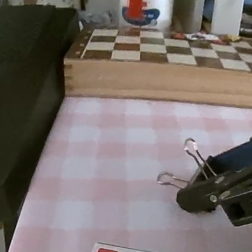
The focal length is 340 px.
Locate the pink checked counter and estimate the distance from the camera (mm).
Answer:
(126, 150), 299 mm

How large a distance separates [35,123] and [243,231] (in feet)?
0.657

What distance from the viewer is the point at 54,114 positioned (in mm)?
345

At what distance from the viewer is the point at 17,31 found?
16.79 inches

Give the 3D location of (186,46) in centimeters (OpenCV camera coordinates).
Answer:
(7.4, -10.1, 41.6)

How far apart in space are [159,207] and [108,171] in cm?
5.5

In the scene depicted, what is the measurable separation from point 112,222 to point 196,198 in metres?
0.059

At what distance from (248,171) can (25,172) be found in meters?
0.175

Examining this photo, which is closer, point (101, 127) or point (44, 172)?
point (44, 172)

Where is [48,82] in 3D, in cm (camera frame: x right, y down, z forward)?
(-7.9, -4.6, 34.7)

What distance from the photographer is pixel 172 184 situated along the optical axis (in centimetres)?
26.2

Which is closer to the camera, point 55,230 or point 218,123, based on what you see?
point 55,230

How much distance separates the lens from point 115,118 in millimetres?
344

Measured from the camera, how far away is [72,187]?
10.08 inches

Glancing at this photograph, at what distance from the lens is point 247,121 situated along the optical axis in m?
0.356

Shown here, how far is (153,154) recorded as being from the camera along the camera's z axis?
11.61 inches

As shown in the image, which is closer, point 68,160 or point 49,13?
point 68,160

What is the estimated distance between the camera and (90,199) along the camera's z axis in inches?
9.63
